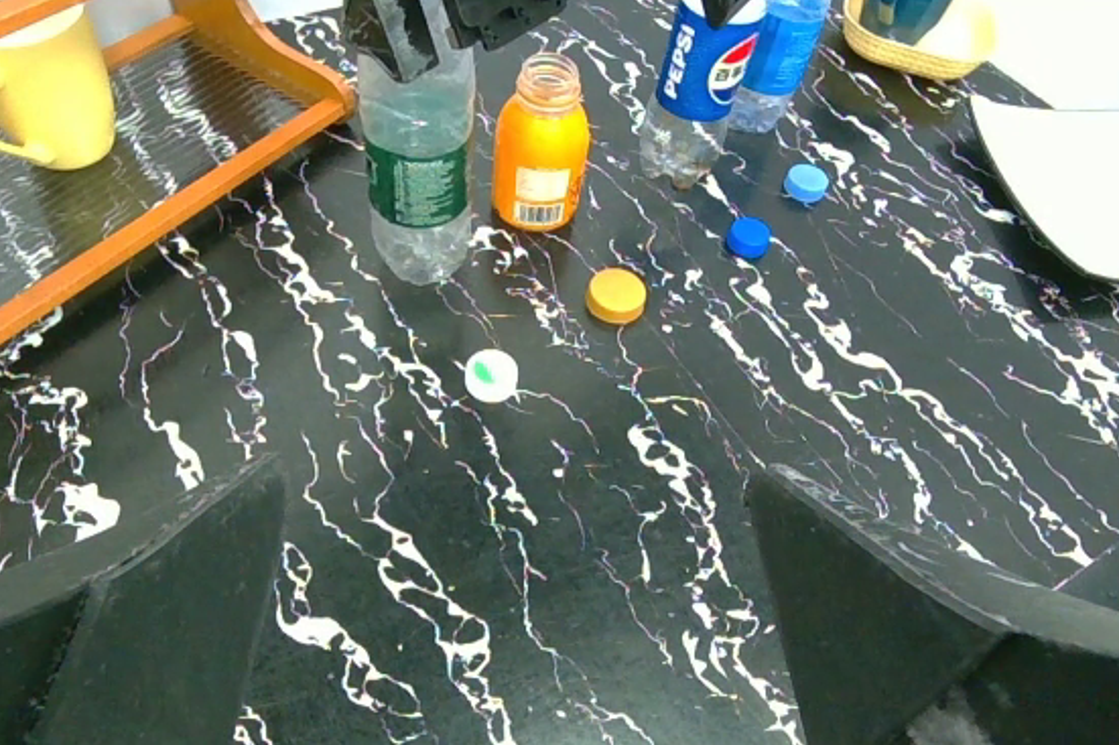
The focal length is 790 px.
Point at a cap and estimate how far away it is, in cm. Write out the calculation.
Pixel: (616, 297)
Endpoints: (587, 296), (646, 296)
Size in the image = 646 - 587 = 59 px
Real size: about 4.0 cm
Depth = focal length * real size / size in the image = 790 * 4.0 / 59 = 53.6 cm
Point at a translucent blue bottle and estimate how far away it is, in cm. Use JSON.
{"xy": [797, 7], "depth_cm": 57.6}
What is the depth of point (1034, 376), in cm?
54.4
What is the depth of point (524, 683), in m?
0.391
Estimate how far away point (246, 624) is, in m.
0.125
